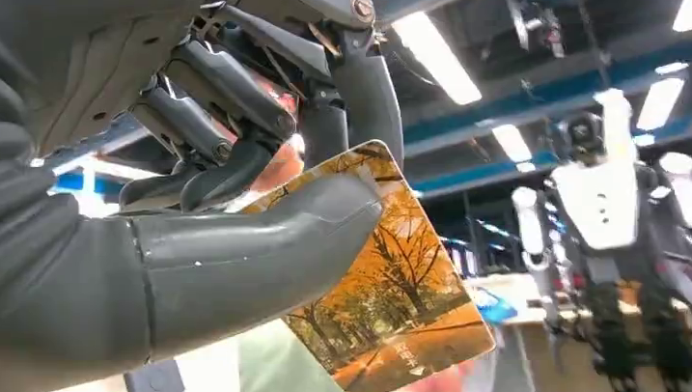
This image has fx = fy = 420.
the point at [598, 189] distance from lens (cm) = 165
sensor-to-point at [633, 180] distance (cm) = 158
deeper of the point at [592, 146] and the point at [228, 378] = point at [592, 146]
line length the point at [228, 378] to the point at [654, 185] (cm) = 174
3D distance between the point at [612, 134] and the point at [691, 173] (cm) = 31
